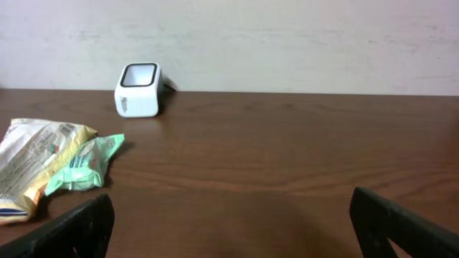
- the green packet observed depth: 0.30 m
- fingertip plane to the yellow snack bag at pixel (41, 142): 0.22 m
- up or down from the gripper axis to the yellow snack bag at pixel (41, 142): Down
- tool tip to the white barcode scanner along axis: 0.39 m
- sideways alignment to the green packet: Left by 0.19 m
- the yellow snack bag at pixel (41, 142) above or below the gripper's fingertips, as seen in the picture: Above
